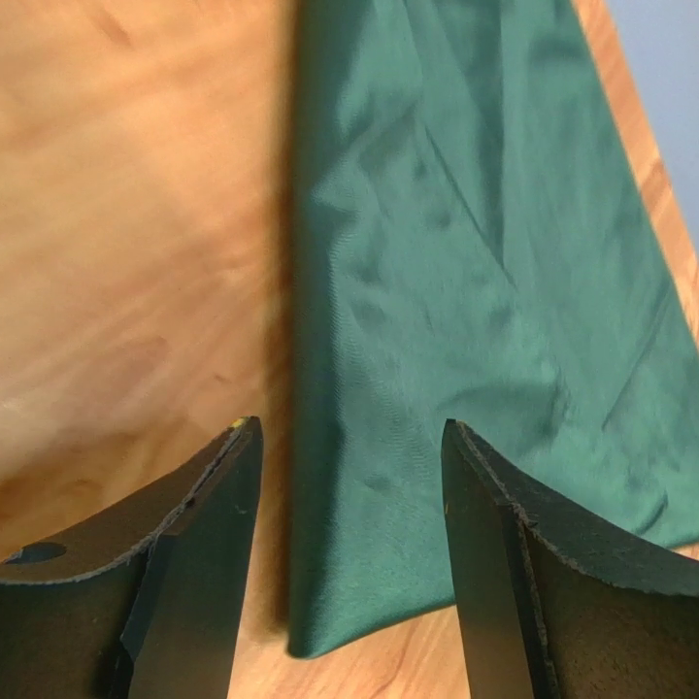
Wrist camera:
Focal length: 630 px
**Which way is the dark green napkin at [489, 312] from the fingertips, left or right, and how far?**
right by 5.3 cm

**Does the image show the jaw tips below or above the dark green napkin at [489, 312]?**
below

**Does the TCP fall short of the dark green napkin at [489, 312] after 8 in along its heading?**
nope

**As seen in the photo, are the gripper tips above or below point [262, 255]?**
below

